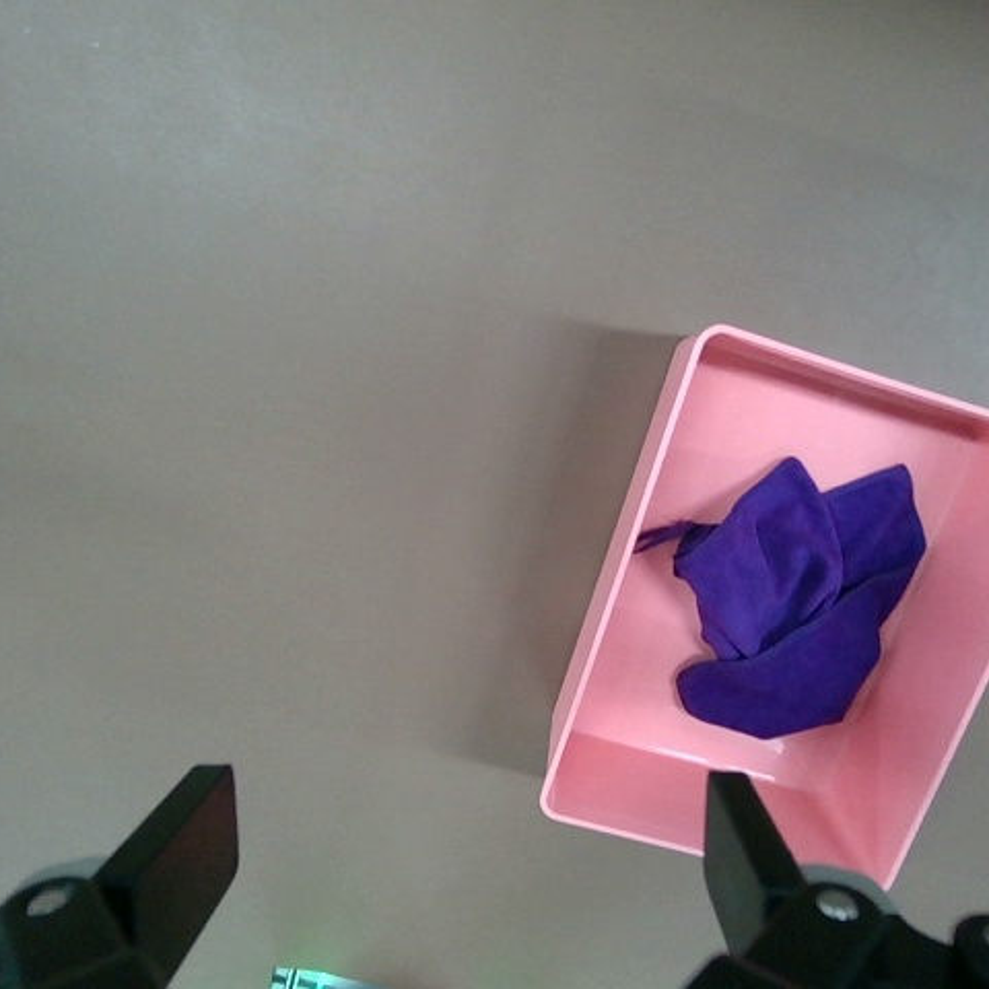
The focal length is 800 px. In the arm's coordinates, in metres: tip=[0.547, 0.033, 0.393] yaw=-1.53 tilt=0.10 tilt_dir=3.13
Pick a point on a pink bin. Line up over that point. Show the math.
Pink bin: pixel (748, 400)
Going straight down, the gripper lands at: (514, 462)
Gap right in the picture ≈ 0.160 m
Gap up in the picture ≈ 0.042 m
Picture right, in the arm's axes = (cos(yaw), sin(yaw)) = (cos(-1.53), sin(-1.53)) = (0.041, -0.999)
Picture up, in the arm's axes = (-sin(yaw), cos(yaw)) = (0.999, 0.041)
Move = gap right * picture right + gap up * picture up = 0.160 * (0.041, -0.999) + 0.042 * (0.999, 0.041) = (0.049, -0.158) m
New position = tip + move = (0.547, 0.033) + (0.049, -0.158) = (0.596, -0.125) m
Distance to move = sqrt(0.049^2 + (-0.158)^2) = 0.165 m
Lined up before moving (within 0.02 m)? 0.165 >= 0.02, so no
